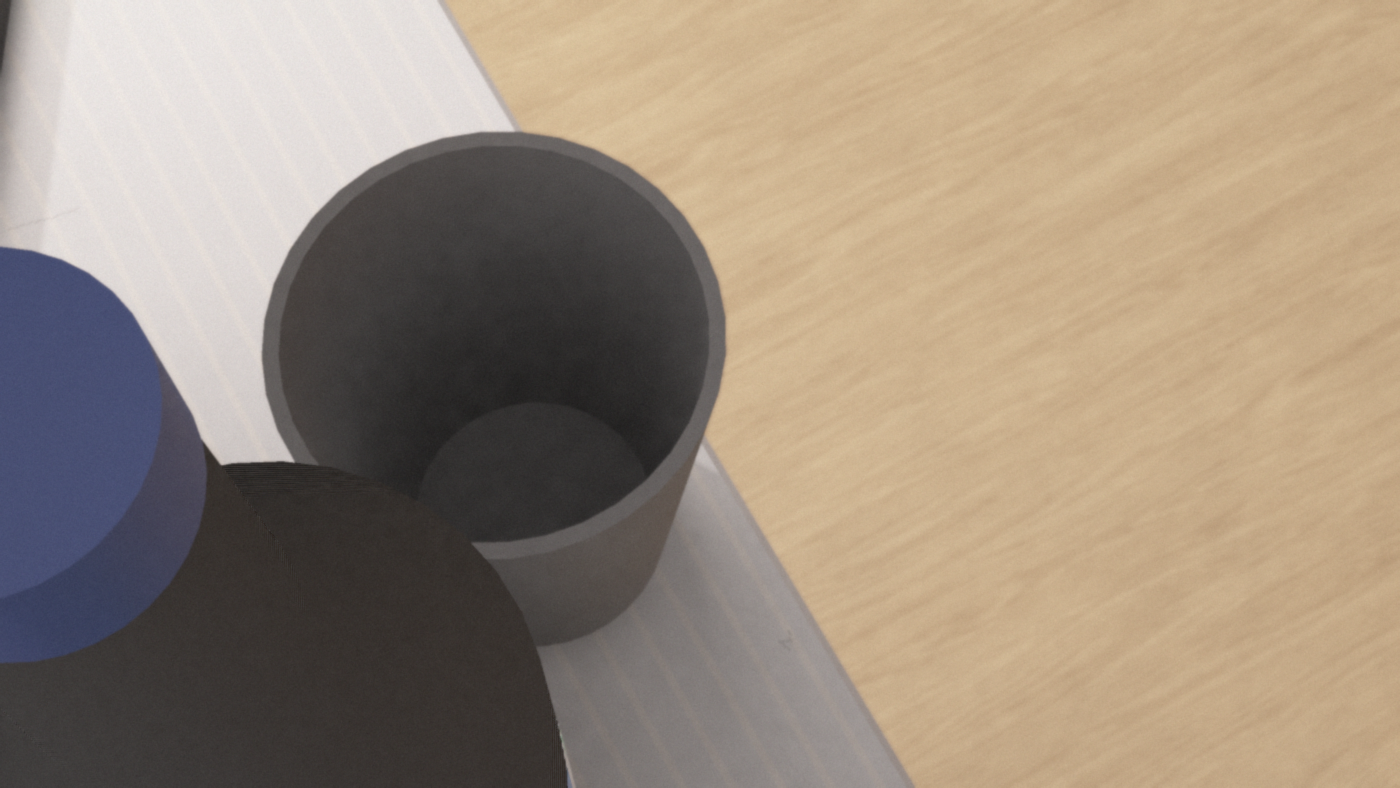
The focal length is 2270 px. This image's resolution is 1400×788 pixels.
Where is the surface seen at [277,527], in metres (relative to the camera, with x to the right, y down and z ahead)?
(-0.046, 0.014, 0.244)

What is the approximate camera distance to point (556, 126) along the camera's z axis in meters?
1.571

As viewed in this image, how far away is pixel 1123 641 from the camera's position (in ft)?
4.709

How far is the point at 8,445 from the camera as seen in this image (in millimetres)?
176

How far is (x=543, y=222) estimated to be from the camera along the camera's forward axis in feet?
1.416

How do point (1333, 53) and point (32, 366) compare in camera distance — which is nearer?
point (32, 366)

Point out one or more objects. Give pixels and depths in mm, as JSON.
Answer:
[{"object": "cup", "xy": [507, 358], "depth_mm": 478}]

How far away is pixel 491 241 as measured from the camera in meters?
0.438

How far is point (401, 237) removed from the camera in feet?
1.397

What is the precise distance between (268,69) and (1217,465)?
41.36 inches

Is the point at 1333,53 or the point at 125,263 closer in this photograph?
the point at 125,263

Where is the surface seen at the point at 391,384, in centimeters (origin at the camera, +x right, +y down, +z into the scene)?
(-6.2, -0.2, 45.7)

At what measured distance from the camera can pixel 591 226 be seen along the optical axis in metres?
0.427

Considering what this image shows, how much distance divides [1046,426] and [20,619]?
52.80 inches

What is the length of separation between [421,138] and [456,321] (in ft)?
0.264

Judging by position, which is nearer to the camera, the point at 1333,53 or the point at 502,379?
the point at 502,379

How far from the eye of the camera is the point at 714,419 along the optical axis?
1491mm
